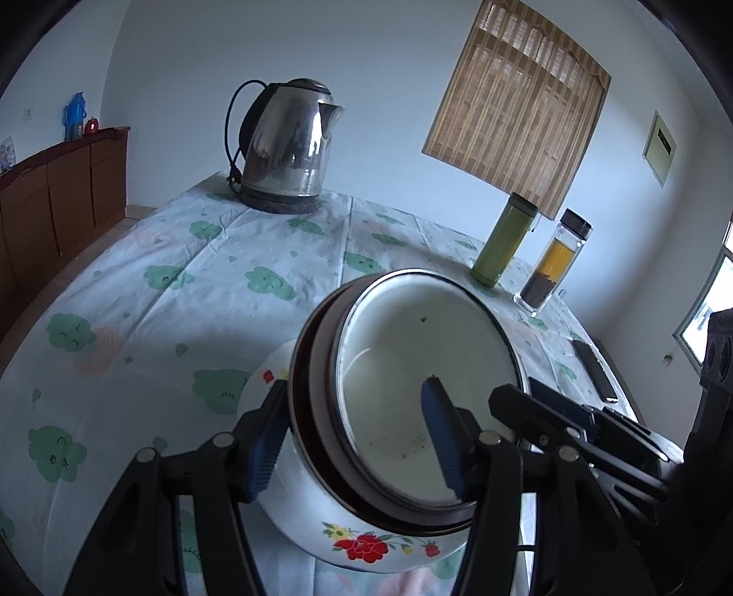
**Distance of point (236, 298) relative to point (191, 465) (mm)?**
224 millimeters

**checking depth order, point (236, 298) or the steel kettle located at (287, 146) nearer the camera?**
Point (236, 298)

**Is the distance from the camera to point (401, 475) smaller than the distance from the camera to the cloud-print tablecloth located at (183, 274)?**
Yes

**Let me check the distance from the cloud-print tablecloth located at (183, 274) to the steel kettle located at (287, 146). Use mm.**
288 millimeters

**I need to know which of point (190, 324) and point (400, 153) is farther from the camera.**
Point (400, 153)

**Does point (140, 187) or point (191, 465) sit farther from the camera?**
Point (140, 187)

**What's the z-distance of point (489, 175) from the camera (mm)?**
1582 millimeters

